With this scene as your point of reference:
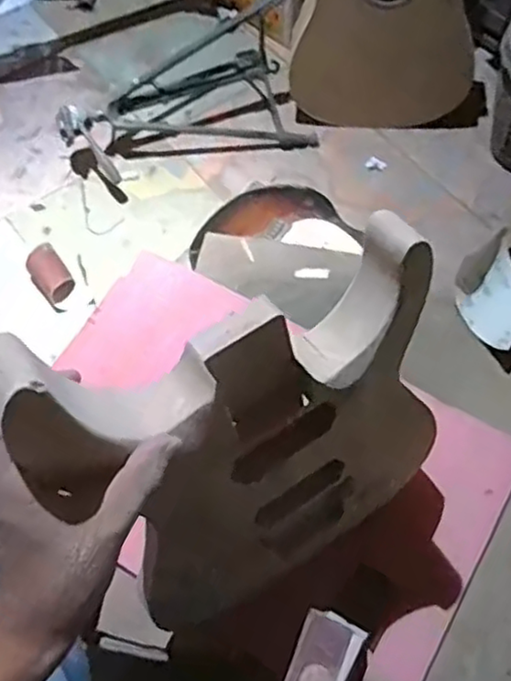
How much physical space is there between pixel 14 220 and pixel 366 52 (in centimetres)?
81.5

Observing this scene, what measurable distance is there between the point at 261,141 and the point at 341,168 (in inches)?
7.68

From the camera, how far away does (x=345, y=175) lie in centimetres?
144.8

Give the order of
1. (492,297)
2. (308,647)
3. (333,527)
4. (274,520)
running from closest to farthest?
1. (308,647)
2. (274,520)
3. (333,527)
4. (492,297)

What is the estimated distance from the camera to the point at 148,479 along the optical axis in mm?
357

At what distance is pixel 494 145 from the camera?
136.3 centimetres

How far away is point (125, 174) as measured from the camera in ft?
4.77

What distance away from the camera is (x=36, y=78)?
1590 mm

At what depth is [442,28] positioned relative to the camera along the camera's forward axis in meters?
1.30

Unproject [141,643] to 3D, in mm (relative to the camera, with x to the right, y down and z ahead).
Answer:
(-114, 304, 661)

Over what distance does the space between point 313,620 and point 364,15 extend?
1.20 metres

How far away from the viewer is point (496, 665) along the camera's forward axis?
0.63 meters

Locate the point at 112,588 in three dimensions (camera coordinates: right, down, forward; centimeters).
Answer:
(-14.5, 25.1, 67.1)

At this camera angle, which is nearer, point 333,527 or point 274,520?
point 274,520

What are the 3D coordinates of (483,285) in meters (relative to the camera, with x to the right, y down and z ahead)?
(0.280, -0.068, 0.813)

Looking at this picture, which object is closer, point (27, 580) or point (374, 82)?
point (27, 580)

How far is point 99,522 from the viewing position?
0.35m

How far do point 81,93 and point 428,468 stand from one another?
1267mm

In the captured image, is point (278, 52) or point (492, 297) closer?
point (492, 297)

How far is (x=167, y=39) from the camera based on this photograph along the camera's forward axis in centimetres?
163.2

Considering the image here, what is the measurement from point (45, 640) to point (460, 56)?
1363mm

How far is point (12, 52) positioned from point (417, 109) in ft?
3.27

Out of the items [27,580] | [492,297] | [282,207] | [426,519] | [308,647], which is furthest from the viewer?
[282,207]
